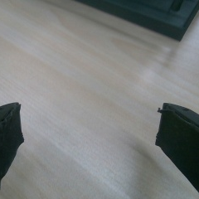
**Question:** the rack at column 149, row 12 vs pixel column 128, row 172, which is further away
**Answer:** The rack at column 149, row 12

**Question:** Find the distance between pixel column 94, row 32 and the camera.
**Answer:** 0.184 m

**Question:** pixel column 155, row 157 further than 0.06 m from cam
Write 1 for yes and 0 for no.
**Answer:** 1

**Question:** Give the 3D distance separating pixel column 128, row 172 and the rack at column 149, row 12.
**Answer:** 0.153 m

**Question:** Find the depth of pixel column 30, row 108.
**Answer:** 0.125 m

